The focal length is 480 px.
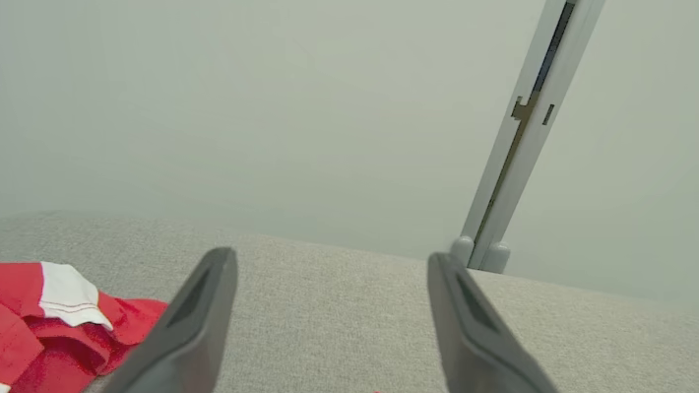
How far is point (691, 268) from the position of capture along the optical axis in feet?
3.117

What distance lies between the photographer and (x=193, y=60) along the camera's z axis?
0.752 m

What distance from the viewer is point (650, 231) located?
3.003 feet

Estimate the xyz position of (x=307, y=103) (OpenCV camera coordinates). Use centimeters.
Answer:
(-6.8, -14.9, 79.1)

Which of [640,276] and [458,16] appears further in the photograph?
[640,276]

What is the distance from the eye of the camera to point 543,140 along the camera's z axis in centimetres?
84.2

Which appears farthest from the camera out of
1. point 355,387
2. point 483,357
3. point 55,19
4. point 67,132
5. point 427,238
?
point 427,238

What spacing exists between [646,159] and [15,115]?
106.6 cm

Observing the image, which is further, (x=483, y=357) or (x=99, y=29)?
(x=99, y=29)

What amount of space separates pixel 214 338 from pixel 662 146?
954 millimetres

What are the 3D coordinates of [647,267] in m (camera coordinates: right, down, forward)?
(0.575, 0.138, 0.946)

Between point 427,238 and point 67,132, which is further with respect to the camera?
point 427,238

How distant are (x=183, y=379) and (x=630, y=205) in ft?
3.210

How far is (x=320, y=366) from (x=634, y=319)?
355mm

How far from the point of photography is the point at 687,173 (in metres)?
0.873

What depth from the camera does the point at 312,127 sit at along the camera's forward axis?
2.647 ft

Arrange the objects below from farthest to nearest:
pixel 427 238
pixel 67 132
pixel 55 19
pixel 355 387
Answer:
pixel 427 238
pixel 67 132
pixel 55 19
pixel 355 387

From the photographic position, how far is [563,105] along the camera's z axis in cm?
82.0

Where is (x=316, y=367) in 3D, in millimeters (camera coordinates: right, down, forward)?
(-22, 117, 317)

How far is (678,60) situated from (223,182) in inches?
29.97

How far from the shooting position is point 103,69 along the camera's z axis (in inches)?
29.35

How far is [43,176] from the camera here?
0.803 meters

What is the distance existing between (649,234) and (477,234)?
0.317 m
